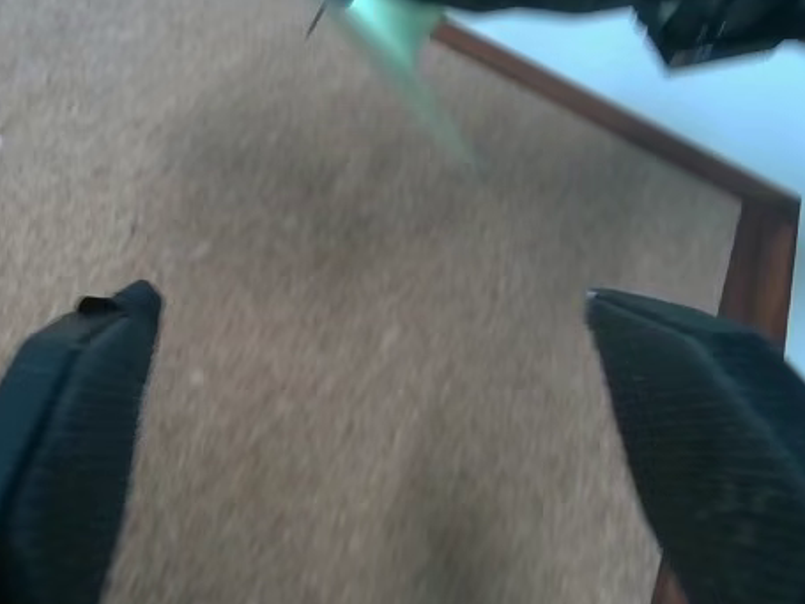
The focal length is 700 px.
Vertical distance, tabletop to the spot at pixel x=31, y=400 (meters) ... 0.058
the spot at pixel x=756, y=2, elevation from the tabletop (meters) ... 0.086
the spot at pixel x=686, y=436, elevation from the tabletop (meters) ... 0.063
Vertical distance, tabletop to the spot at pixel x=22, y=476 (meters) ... 0.060
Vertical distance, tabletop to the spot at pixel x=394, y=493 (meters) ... 0.000
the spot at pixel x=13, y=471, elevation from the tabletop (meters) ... 0.060
